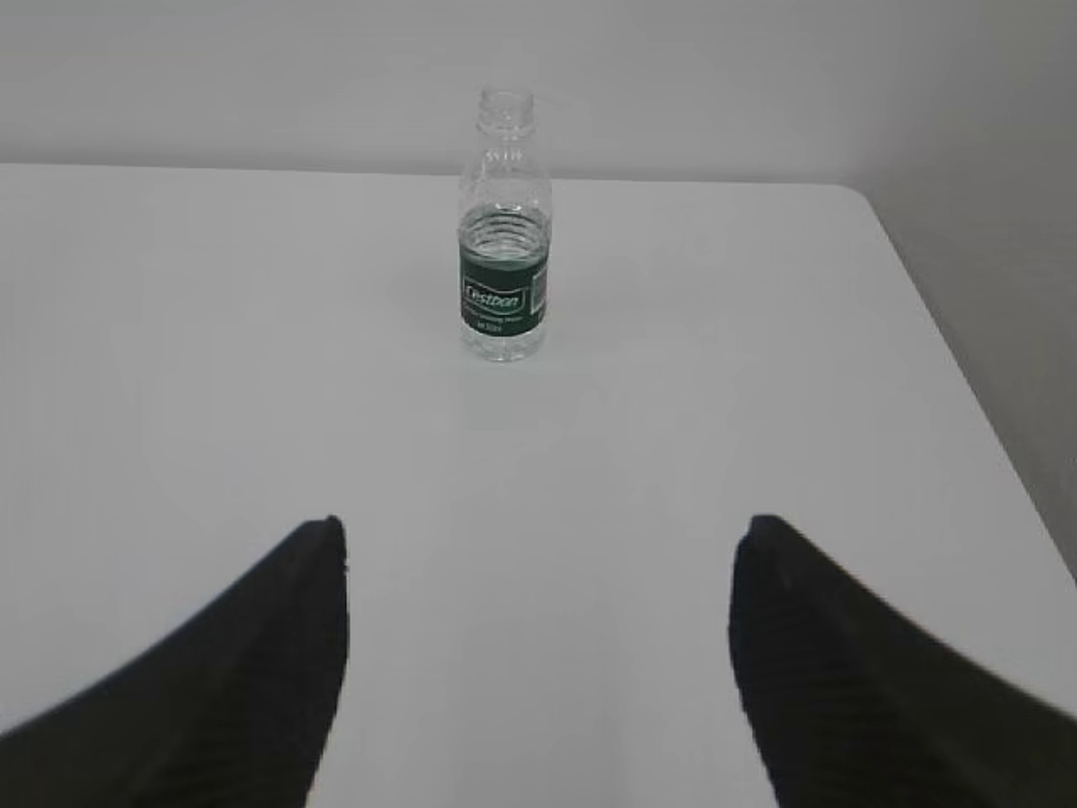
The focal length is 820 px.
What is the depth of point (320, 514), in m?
0.457
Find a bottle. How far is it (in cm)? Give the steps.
Position in the image: (502, 251)
Edge pixels: (504, 90), (504, 361)
Apparent size = 361 - 90 = 271 px
True size ≈ 17.4 cm
Depth = focal length * true size / apparent size = 820 * 17.4 / 271 = 52.6 cm
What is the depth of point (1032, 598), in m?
0.441
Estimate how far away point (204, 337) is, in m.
0.559
